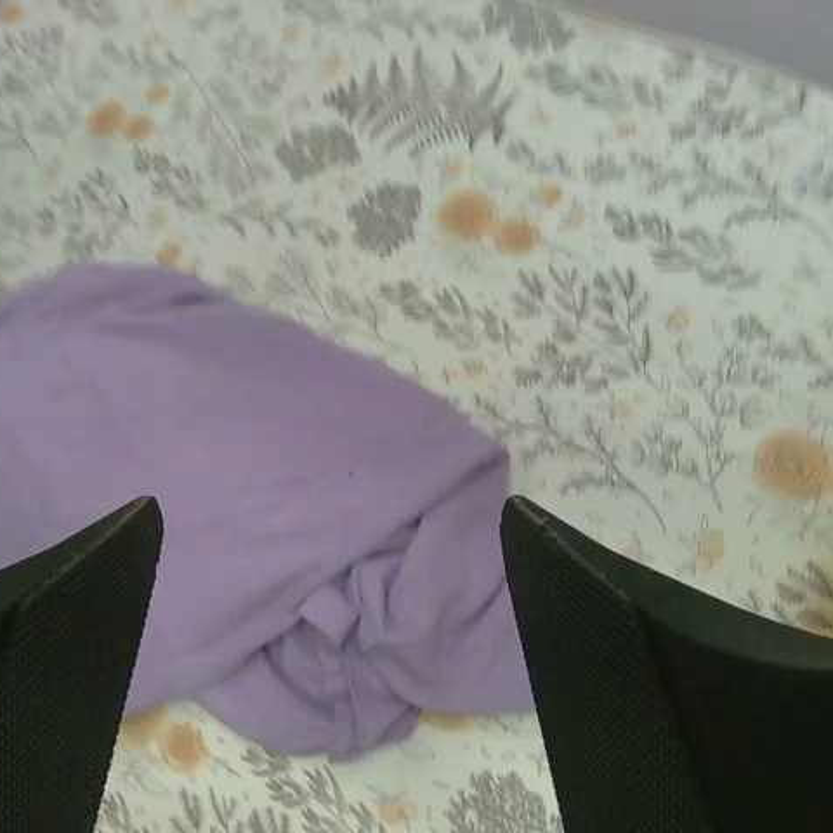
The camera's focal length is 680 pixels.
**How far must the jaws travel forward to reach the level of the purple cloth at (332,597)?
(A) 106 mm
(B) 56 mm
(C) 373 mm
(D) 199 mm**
A

